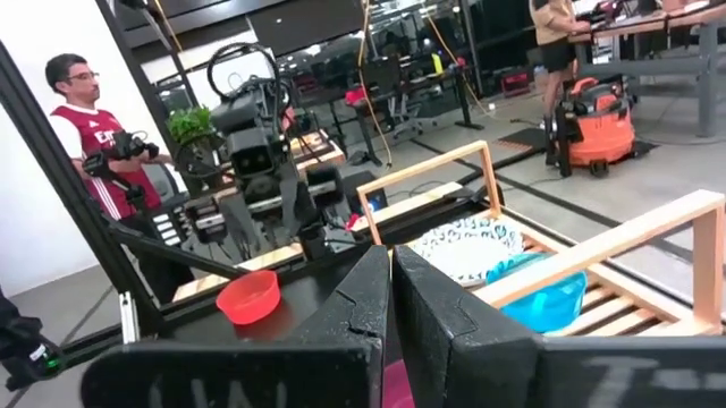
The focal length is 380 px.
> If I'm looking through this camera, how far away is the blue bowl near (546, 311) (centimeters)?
41.4 centimeters.
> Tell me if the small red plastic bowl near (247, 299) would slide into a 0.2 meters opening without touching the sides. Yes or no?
Yes.
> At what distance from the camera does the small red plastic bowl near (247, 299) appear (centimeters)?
69.6 centimeters.
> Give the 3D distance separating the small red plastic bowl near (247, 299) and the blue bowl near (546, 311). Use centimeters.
50.7 centimeters.
